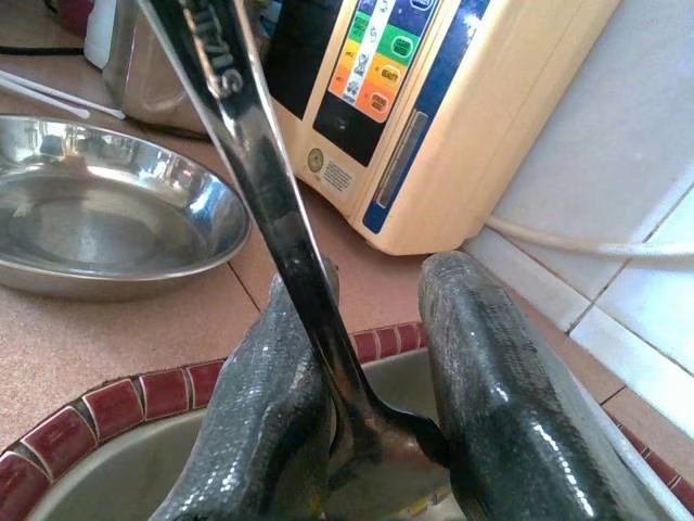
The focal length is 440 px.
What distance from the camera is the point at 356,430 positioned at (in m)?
0.07

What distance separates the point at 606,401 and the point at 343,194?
24.8 cm

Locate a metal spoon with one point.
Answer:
(270, 206)

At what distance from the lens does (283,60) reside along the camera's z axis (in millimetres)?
378

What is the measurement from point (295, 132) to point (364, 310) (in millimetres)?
173

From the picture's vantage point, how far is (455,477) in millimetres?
65

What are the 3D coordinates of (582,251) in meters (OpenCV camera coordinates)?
(0.203, -0.002, 0.363)

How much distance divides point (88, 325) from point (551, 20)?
0.31 metres

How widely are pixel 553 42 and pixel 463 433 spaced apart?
0.998 ft

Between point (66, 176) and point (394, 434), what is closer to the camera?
point (394, 434)

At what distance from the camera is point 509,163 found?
0.35m

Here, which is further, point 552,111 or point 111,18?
point 111,18

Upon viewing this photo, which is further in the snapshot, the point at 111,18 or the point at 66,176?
the point at 111,18

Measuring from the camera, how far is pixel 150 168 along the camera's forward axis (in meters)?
0.28

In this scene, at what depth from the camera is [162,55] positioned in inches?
13.55

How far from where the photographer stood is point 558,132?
1.243ft

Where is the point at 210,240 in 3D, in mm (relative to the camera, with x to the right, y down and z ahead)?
(-78, -8, 252)

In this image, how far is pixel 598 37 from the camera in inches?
13.34
